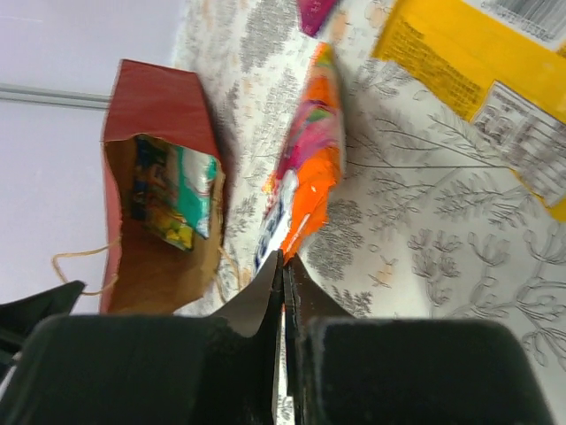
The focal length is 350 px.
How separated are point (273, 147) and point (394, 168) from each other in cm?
15.5

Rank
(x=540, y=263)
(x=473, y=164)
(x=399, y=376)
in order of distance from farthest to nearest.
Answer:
(x=473, y=164) > (x=540, y=263) > (x=399, y=376)

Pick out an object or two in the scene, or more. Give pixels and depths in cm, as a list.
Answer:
- table (424, 239): 17.6 cm

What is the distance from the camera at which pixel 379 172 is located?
0.203 metres

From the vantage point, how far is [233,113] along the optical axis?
419 mm

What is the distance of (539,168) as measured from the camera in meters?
0.115

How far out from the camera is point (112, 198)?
1.286 ft

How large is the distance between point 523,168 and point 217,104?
41.5 cm

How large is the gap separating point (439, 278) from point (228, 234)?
12.47 inches

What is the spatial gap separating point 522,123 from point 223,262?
40.4 centimetres

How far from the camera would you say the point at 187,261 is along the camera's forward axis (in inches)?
24.35

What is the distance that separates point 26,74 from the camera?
0.761 meters

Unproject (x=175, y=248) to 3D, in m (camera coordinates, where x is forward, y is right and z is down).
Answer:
(0.659, -0.211, 0.060)

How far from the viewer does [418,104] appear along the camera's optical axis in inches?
6.96

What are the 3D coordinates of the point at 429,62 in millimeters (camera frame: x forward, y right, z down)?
(148, 62, -66)

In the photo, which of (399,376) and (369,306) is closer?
(399,376)

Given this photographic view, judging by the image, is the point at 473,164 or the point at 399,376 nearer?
the point at 399,376

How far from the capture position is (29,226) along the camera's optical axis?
0.749 metres
